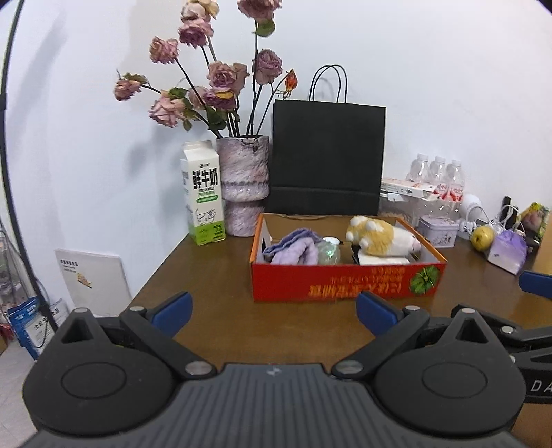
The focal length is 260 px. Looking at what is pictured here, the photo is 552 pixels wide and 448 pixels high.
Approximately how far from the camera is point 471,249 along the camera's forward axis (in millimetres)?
562

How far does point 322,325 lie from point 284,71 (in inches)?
23.49

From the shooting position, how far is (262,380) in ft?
0.18

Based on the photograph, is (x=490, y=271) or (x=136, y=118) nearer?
(x=490, y=271)

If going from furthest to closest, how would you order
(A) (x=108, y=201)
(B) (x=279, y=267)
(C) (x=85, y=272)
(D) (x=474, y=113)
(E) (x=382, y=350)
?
(C) (x=85, y=272), (A) (x=108, y=201), (D) (x=474, y=113), (B) (x=279, y=267), (E) (x=382, y=350)

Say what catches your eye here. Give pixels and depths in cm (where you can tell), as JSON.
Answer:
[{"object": "milk carton", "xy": [204, 200], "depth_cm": 55.6}, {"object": "shiny greenish ball", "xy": [328, 253], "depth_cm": 44.7}, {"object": "tin", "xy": [438, 231], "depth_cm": 55.7}, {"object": "purple cloth", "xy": [293, 250], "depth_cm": 41.4}, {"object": "purple packet", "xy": [507, 252]}, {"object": "yellow-and-white plush toy", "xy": [383, 236], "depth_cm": 39.3}]

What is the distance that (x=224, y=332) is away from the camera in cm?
33.2

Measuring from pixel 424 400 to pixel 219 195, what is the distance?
0.57m

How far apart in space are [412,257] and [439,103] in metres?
0.47

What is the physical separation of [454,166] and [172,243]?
90.5 cm

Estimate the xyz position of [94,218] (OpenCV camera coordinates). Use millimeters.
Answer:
(-662, -42, 778)

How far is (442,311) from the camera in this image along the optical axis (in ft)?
1.15

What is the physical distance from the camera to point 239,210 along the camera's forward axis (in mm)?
609

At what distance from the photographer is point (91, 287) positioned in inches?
34.99

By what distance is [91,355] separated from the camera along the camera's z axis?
0.174ft

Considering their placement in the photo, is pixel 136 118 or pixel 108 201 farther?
pixel 108 201

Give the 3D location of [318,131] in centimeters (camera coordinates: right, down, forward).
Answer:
(9.6, -21.6, 53.2)

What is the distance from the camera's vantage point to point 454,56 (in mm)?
492
